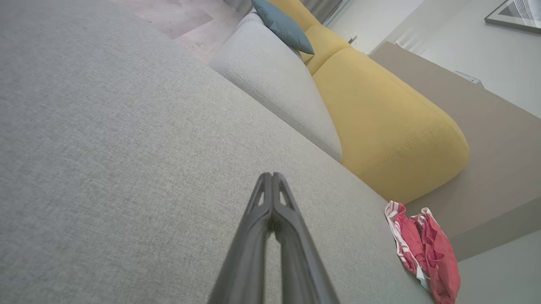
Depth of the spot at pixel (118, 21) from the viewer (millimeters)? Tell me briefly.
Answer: Close to 290mm.
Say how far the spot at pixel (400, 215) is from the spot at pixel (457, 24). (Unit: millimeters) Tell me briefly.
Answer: ~1869mm
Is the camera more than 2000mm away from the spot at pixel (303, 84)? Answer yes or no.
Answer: no
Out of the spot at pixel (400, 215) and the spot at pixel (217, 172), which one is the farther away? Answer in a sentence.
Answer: The spot at pixel (400, 215) is more distant.
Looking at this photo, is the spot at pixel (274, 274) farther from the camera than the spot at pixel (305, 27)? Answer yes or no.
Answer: no
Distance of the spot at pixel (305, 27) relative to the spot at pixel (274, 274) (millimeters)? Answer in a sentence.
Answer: That's roughly 2876mm.
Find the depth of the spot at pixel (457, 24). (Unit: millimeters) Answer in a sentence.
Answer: I'd say 1454mm.
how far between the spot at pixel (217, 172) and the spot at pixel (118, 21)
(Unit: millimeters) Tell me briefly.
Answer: 282mm
